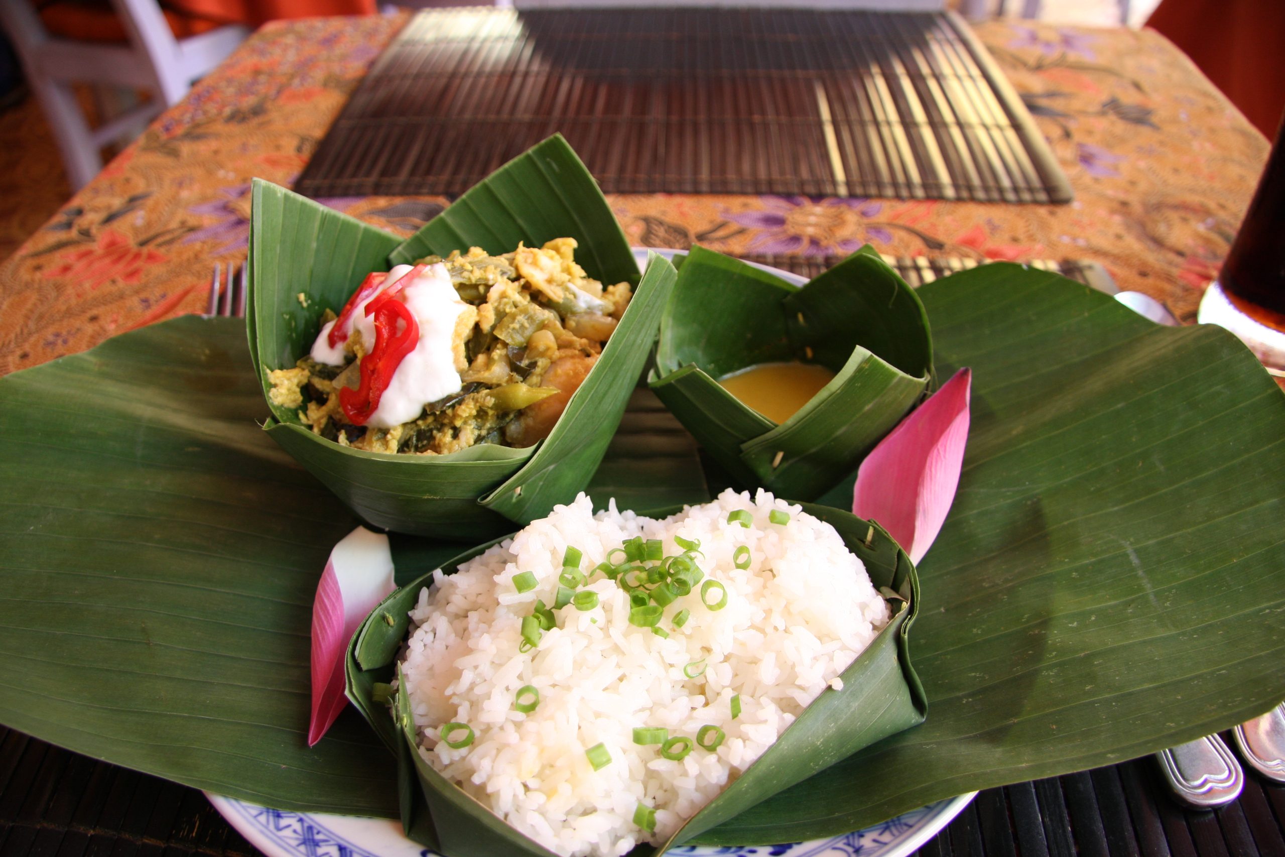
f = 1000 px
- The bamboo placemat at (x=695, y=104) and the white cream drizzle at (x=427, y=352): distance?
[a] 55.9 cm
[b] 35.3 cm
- [b] 35.3 cm
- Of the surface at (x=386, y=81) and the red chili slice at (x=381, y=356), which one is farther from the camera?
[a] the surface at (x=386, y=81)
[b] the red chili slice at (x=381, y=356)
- [a] the surface at (x=386, y=81)
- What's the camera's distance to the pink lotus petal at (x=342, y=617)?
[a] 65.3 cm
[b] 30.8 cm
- [b] 30.8 cm
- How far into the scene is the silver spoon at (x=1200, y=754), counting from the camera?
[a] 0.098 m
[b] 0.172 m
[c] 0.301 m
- [c] 0.301 m
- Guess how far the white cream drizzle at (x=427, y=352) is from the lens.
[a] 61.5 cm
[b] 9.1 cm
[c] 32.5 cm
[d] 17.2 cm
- [c] 32.5 cm
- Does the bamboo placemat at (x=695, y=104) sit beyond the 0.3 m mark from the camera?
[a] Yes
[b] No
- [a] Yes
